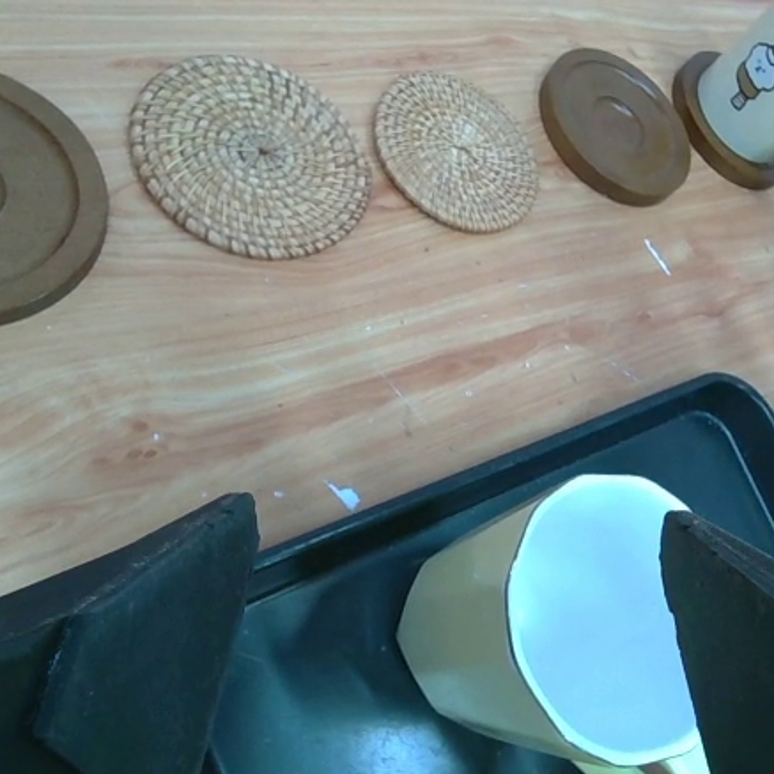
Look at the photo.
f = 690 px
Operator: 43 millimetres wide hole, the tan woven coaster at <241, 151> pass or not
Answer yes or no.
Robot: No.
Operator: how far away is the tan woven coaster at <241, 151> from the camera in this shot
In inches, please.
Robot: 12.3 inches.
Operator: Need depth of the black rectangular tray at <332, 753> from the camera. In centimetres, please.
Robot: 25.5 centimetres.
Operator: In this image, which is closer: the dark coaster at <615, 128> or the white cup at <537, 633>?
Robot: The white cup.
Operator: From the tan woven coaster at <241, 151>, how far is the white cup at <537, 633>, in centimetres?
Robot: 25.1 centimetres.
